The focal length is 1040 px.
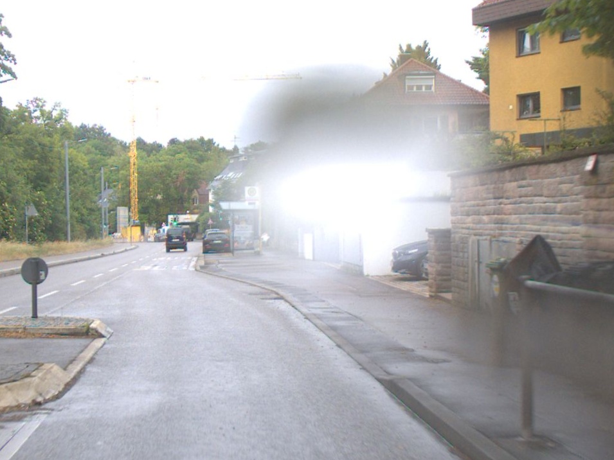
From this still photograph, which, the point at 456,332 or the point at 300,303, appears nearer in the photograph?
the point at 456,332

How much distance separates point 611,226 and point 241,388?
17.3 ft

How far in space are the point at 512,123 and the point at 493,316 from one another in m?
28.7

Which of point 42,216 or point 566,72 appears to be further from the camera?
point 42,216

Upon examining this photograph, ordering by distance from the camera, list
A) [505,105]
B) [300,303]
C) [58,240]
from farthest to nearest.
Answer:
1. [58,240]
2. [505,105]
3. [300,303]

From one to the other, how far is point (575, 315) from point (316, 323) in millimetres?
5431

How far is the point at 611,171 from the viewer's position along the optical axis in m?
12.7

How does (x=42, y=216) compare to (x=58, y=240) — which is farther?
(x=58, y=240)

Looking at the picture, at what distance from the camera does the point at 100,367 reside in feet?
37.4

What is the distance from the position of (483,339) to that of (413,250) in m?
14.6

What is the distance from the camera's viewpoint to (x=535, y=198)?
50.7ft

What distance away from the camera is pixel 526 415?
7906 mm

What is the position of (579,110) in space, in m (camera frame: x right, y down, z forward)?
(10.75, -4.50, 41.88)

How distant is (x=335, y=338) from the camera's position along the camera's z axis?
14.9 m

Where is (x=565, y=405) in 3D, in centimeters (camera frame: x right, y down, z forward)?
(207, 134, 850)

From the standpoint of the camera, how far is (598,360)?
37.2ft

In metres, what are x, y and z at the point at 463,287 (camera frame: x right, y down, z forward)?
(2.89, 1.02, 19.54)

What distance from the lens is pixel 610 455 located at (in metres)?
6.60

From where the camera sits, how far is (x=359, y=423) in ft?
27.3

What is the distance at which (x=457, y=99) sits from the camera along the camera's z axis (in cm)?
6677

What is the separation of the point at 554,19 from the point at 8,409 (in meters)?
7.46

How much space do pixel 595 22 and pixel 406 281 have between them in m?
17.0

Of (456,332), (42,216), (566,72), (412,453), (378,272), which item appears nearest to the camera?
(412,453)
